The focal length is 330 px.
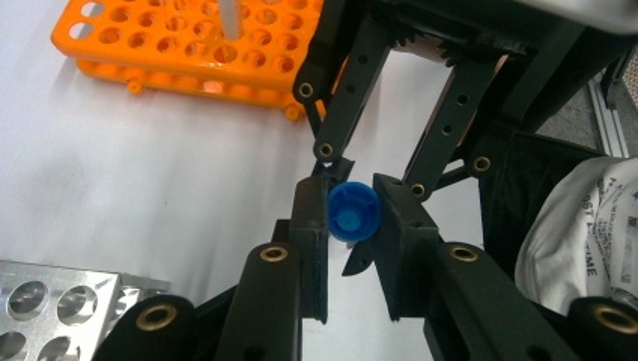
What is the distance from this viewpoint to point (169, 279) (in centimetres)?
23.7

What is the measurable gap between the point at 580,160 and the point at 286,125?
0.395 meters

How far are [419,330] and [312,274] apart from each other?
19.7 cm

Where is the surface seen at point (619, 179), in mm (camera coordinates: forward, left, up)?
(333, -308, 1)

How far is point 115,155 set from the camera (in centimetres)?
26.6

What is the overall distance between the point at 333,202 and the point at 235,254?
0.169 meters

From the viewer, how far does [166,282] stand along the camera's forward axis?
0.231 meters

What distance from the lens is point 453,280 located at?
0.064 m

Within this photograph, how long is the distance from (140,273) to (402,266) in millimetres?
224

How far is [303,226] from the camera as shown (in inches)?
3.06

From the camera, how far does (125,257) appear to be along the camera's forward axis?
24.0 centimetres

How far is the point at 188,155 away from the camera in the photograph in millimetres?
271

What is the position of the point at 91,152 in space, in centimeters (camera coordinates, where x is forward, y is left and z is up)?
(26.5, 18.7, 2.3)

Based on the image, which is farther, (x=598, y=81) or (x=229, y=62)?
(x=598, y=81)

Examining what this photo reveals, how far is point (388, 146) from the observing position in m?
0.289

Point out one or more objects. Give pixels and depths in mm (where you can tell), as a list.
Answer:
- blue cap (354, 212): 99 mm
- tube (229, 15)

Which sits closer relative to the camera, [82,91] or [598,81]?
[82,91]

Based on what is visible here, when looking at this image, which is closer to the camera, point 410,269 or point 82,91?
point 410,269
